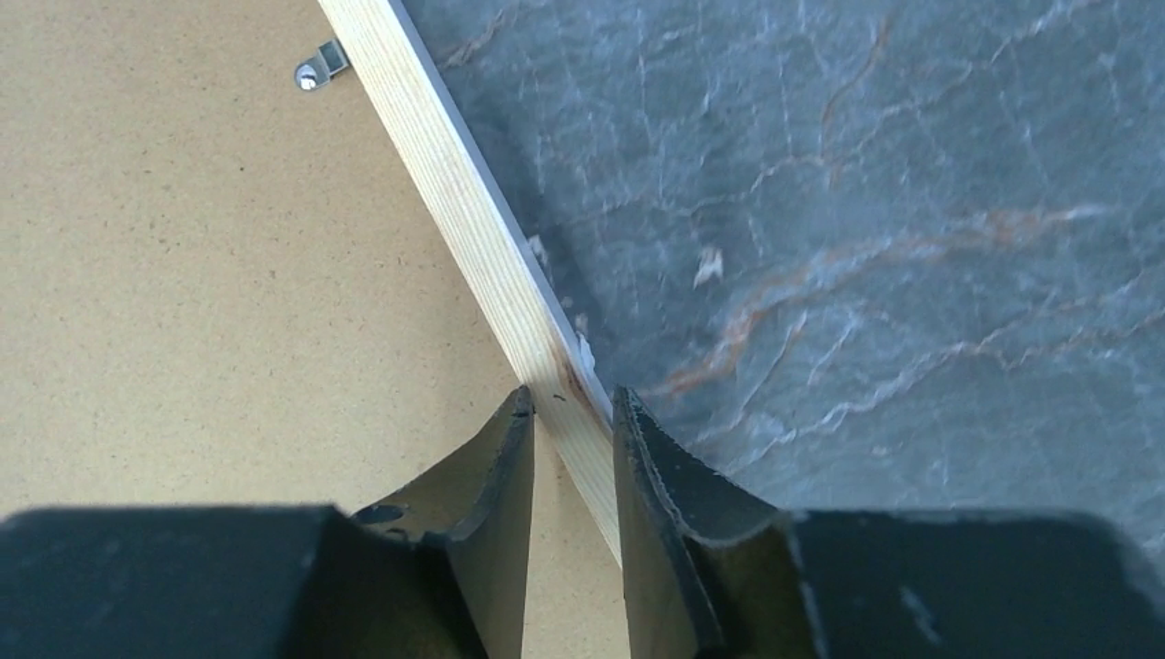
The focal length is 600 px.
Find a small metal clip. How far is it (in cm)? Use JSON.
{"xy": [326, 65], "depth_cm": 16.2}
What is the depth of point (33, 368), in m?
0.182
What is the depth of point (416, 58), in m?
0.156
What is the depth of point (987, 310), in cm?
15.7
